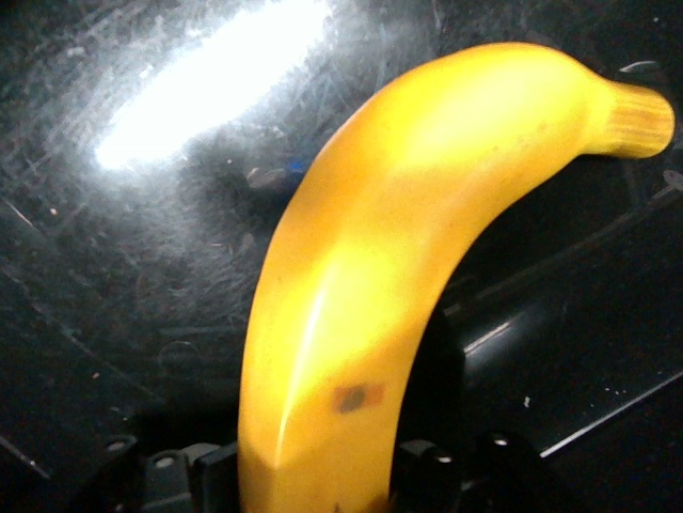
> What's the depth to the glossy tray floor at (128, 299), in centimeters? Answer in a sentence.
Seen from the camera, the glossy tray floor at (128, 299) lies at a depth of 12.3 centimeters.
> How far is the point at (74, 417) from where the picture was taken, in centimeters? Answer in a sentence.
Looking through the camera, the point at (74, 417) is about 13.1 centimeters away.
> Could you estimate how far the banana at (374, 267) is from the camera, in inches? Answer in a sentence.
The camera is separated from the banana at (374, 267) by 3.4 inches.
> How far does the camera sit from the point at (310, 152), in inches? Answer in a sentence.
The z-distance from the camera to the point at (310, 152) is 4.5 inches.
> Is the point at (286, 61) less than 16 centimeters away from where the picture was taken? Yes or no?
yes
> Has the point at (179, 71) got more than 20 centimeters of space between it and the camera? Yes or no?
no
